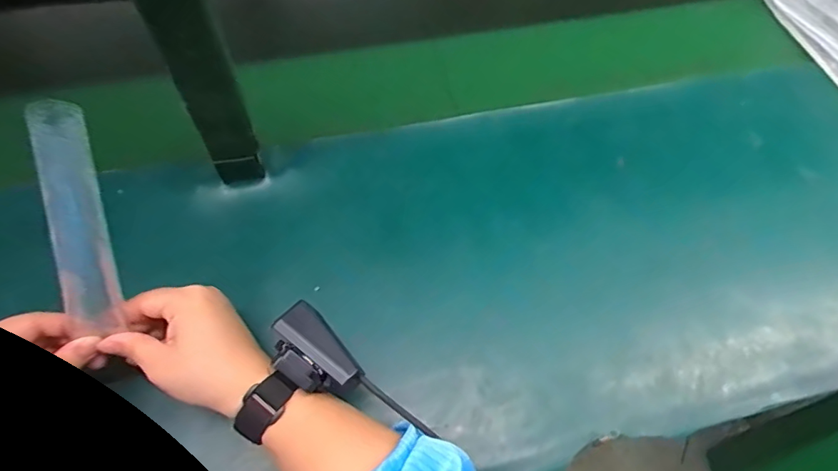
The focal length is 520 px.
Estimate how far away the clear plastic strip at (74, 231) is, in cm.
29.4
